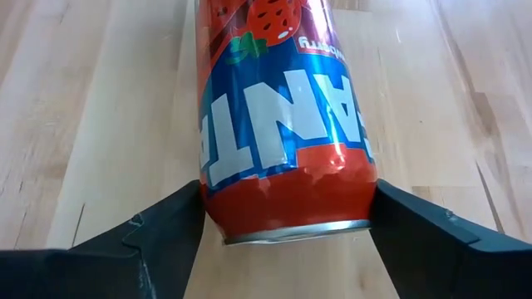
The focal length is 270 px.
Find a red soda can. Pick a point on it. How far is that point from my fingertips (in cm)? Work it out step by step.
Where the fingertips would meet: at (290, 195), depth ≈ 10.9 cm
Red soda can: at (288, 174), depth ≈ 7.4 cm
Forward = object depth − fingertip depth = 7.4 − 10.9 = -3.5 cm
Right of the fingertips ≈ -0.4 cm
Down from the fingertips ≈ -1.2 cm
Straight-line distance = √(forward² + right² + down²) = √((-3.5)² + (-0.4)² + (-1.2)²) = 3.7 cm
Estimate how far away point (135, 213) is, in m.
0.125
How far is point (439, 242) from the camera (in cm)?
7.0
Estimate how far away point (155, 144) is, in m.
0.139
